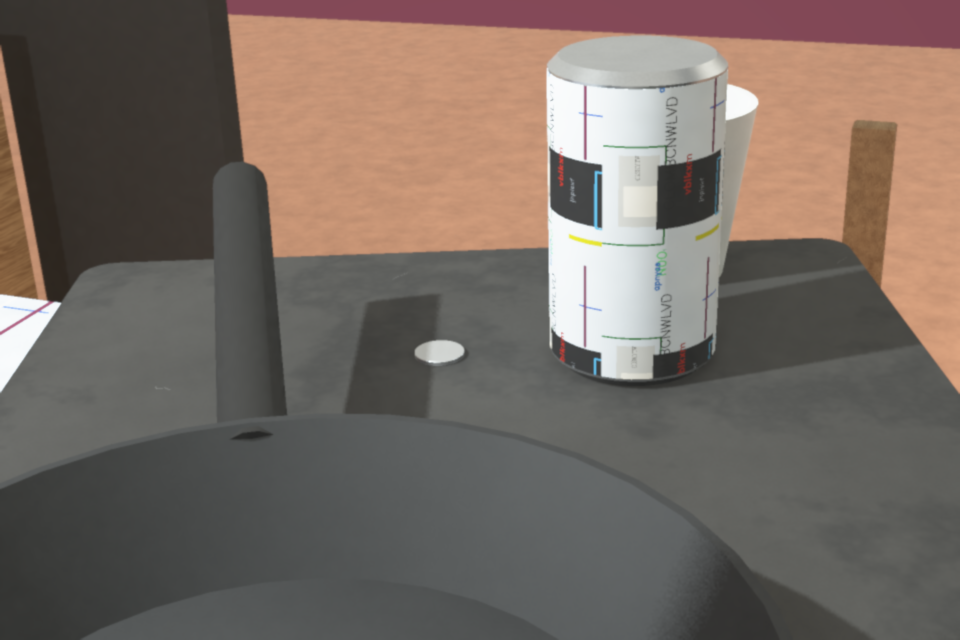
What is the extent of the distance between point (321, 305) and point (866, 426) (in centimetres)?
24.2

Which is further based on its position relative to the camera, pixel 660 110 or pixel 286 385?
pixel 286 385

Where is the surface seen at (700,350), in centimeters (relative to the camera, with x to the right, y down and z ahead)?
(8.5, 1.2, 50.7)

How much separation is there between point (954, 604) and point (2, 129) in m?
1.760

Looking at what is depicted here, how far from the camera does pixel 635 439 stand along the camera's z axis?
0.470 m

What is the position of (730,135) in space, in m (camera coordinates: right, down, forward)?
(0.106, -0.078, 0.557)

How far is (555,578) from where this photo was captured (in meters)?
0.367

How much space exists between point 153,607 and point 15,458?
12.0cm

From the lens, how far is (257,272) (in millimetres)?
468

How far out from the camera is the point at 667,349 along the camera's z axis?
1.633 feet

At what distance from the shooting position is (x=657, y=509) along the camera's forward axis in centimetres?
34.9

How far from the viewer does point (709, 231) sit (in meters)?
0.489

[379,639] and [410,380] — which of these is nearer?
[379,639]

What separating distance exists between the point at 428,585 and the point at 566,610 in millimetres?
45

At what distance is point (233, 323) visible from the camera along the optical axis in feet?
1.447

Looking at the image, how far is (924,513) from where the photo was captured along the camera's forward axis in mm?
421

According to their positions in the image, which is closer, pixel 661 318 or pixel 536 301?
pixel 661 318

